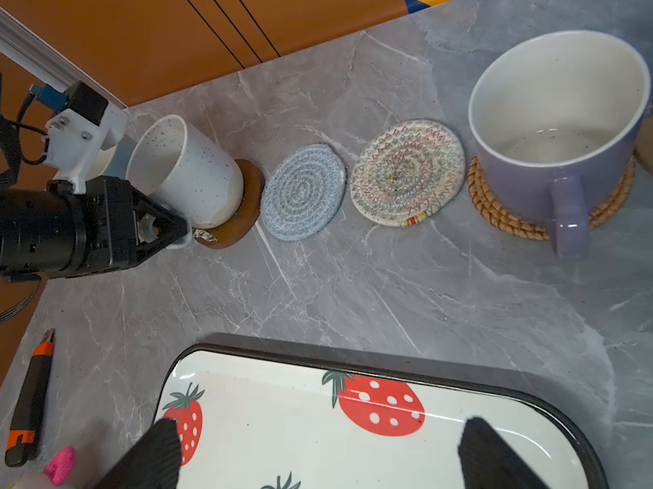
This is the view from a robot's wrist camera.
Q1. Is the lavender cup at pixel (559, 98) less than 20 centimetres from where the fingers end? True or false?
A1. false

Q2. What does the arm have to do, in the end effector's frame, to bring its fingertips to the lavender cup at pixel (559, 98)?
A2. right: 16.3 centimetres; up: 5.0 centimetres; forward: 19.6 centimetres

